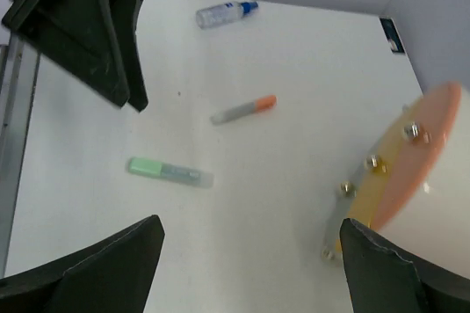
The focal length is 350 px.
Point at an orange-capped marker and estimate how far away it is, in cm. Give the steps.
Location: (242, 108)
Edges: (212, 121), (276, 99)
Apparent size = √((276 − 212)² + (121 − 99)²) = 68 px
Real size ≈ 11.4 cm
Depth = focal length × real size ÷ apparent size = 350 × 11.4 ÷ 68 = 58.7 cm
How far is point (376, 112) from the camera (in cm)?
65.0
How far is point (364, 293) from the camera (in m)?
0.12
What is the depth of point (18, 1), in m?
0.22
